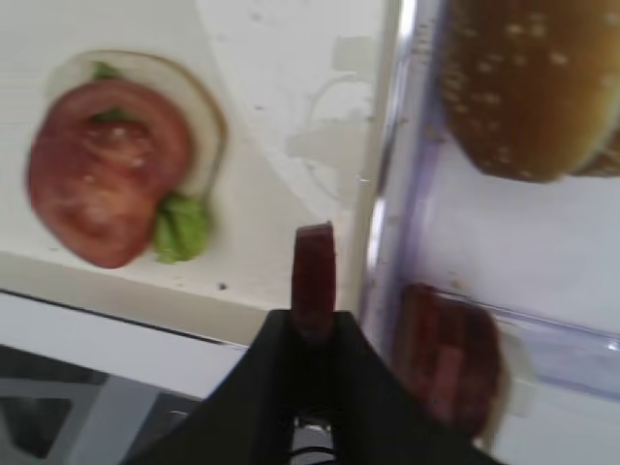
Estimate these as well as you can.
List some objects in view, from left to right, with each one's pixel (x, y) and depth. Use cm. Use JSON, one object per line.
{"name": "white tray", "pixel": [302, 87], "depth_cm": 21.2}
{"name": "brown sesame bun", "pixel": [531, 88], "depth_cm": 11.7}
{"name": "white tray", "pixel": [542, 259], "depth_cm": 22.1}

